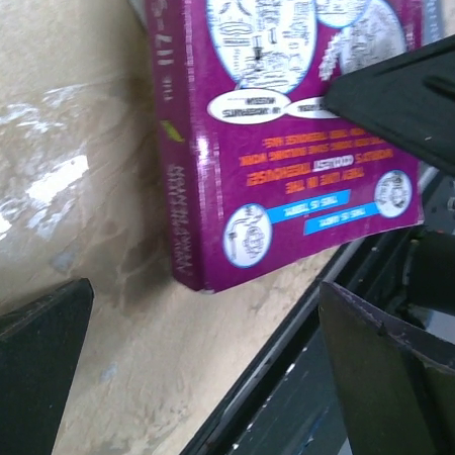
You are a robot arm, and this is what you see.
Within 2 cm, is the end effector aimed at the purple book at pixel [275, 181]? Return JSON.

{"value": false}

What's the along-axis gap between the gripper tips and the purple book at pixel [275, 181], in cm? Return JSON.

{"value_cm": 2.8}

